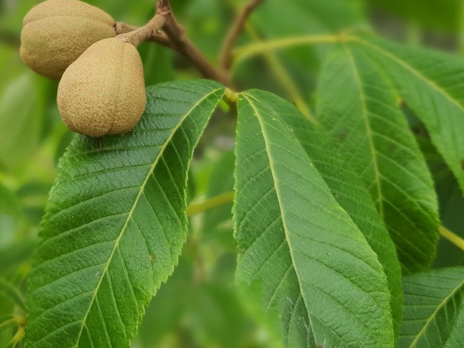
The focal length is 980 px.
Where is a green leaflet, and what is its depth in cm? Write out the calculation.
Pixel: (348, 196)
Edge pixels: (284, 101), (398, 330)
Span in the image = sqrt((398 - 284)^2 + (330 - 101)^2) = 256 px
Real span ≈ 8.0 cm
Depth = focal length * real span / span in the image = 980 * 8.0 / 256 = 30.6 cm
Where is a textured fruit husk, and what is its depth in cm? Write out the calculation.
Pixel: (104, 90)
Edge pixels: (81, 132), (127, 43)
Span in the image = sqrt((127 - 81)^2 + (132 - 43)^2) = 100 px
Real span ≈ 3.1 cm
Depth = focal length * real span / span in the image = 980 * 3.1 / 100 = 30.4 cm
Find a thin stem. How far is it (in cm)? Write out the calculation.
Pixel: (284, 45)
Edge pixels: (235, 54), (341, 35)
Span in the image = sqrt((341 - 235)^2 + (54 - 35)^2) = 108 px
Real span ≈ 4.4 cm
Depth = focal length * real span / span in the image = 980 * 4.4 / 108 = 39.9 cm
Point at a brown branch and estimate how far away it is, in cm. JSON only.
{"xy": [246, 14], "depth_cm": 38.6}
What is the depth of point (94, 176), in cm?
30.2
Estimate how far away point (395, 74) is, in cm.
35.2
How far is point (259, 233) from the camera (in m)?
0.289
